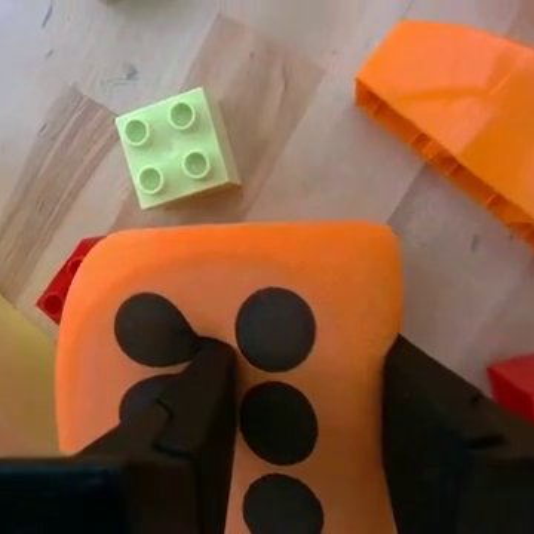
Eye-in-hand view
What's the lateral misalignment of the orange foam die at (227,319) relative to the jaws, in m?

0.015 metres to the left

